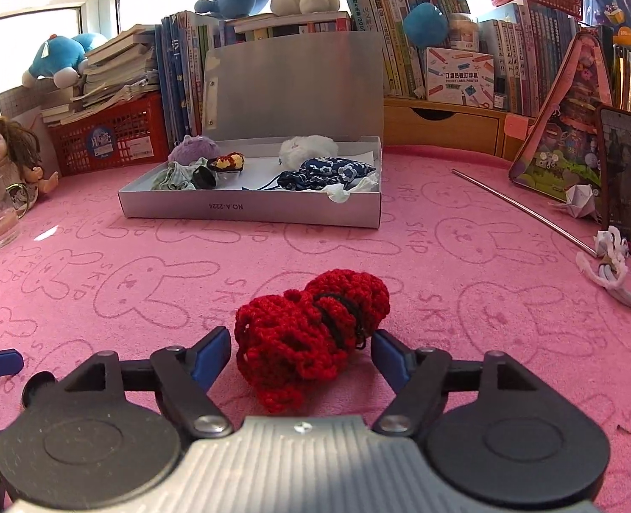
Give a pixel on an open silver box, and its distance along the optical axis in cm. Return JSON. Answer: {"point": [248, 208], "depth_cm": 29.5}
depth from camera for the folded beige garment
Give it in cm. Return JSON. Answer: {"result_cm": null}
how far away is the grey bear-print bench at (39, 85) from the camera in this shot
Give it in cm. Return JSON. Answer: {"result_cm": null}
